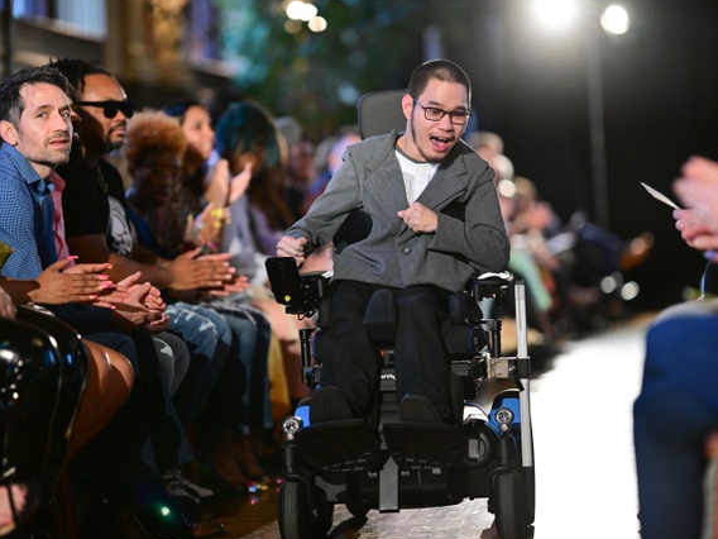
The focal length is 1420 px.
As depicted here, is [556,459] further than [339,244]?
Yes

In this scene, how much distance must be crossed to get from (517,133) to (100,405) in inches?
429

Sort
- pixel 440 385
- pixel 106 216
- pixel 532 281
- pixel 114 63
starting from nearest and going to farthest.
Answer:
pixel 440 385 → pixel 106 216 → pixel 532 281 → pixel 114 63

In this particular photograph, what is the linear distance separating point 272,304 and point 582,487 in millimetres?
1644

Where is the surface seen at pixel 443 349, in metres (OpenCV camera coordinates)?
(0.22, 0.21, 3.67)

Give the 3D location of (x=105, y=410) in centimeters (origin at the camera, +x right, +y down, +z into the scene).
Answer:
(-64, 35, 358)

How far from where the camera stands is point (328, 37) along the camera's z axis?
1222cm

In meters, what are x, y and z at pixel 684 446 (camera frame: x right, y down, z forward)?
(0.56, 0.30, 2.44)

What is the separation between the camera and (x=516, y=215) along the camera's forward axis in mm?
11002

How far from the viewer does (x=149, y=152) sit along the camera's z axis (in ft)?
17.0

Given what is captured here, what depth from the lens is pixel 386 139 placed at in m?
4.10

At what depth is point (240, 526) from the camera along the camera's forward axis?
13.6 feet

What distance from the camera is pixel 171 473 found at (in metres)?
4.29

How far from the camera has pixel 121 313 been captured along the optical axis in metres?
3.99

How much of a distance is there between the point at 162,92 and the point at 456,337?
348 inches

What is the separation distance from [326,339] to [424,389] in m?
0.33

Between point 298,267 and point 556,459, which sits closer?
point 298,267

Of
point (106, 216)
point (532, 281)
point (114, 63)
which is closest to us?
point (106, 216)

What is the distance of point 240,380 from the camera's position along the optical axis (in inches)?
196

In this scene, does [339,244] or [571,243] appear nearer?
[339,244]

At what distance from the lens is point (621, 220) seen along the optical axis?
14.3 metres

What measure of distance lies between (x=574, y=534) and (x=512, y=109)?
10439 mm

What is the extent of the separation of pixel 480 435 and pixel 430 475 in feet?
0.56
